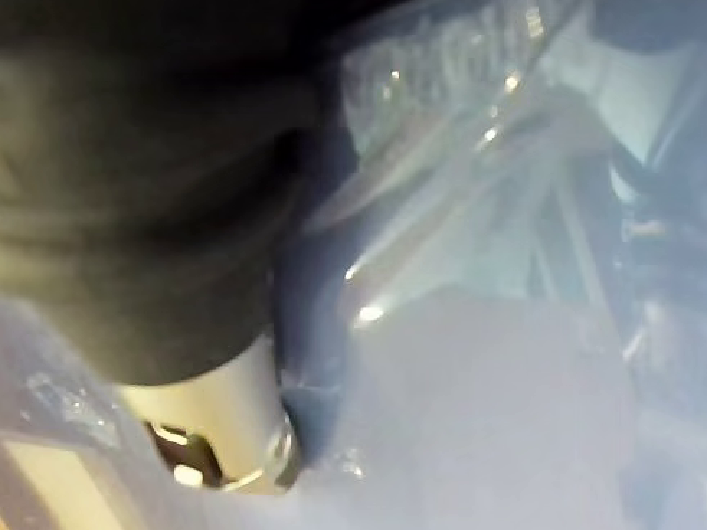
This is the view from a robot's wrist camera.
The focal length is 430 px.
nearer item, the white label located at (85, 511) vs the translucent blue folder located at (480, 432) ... the translucent blue folder
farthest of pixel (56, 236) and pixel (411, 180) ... pixel (411, 180)
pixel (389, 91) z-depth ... 65 mm
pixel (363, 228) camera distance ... 82 mm
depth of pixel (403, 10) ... 61 mm
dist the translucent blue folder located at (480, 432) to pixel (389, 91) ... 69 mm
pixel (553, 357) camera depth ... 80 mm
